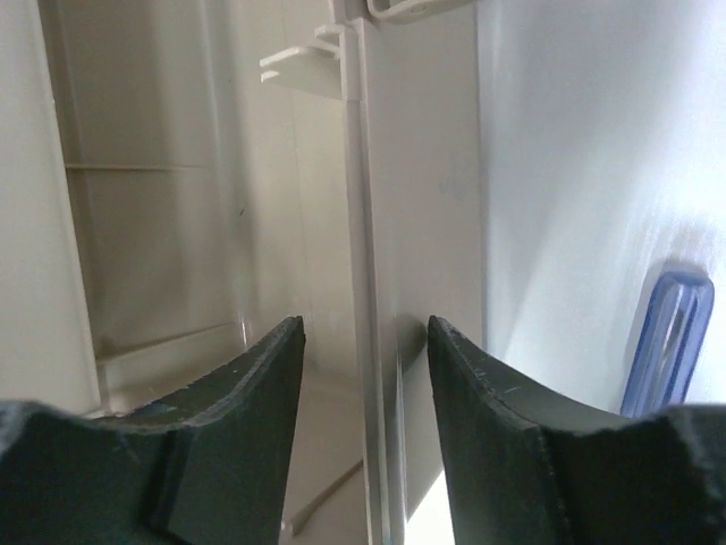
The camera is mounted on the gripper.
- How far is the spot at pixel [480, 315] from where the picture was taken? Answer in inches.
- ~7.9 inches
- Where along the depth axis is the spot at pixel [361, 292], counting from the camera? Answer in inches.
- ~4.9 inches
- What's the distance to the spot at pixel [224, 182] from the camera position? Answer in inches.
- ~11.8 inches
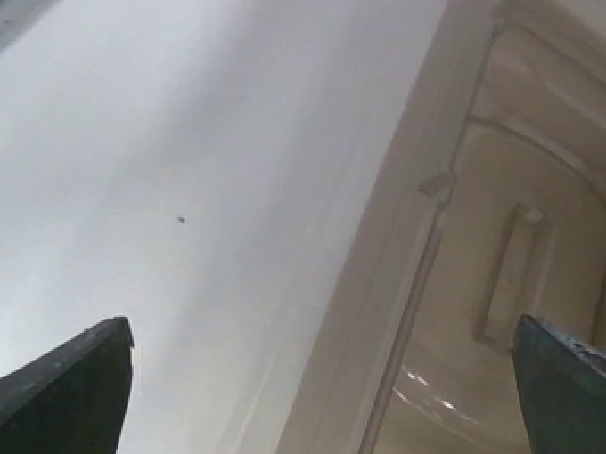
- How far is the spot at pixel [540, 109] from where the picture was taken? Answer in inches.
- ~16.2 inches
- Where along the depth axis is the spot at pixel [277, 387], counting from the camera? Answer in inches.
- ~12.2 inches
- What's the distance to the spot at pixel [585, 321] from the camera position? Answer in inches.
- ~15.2 inches
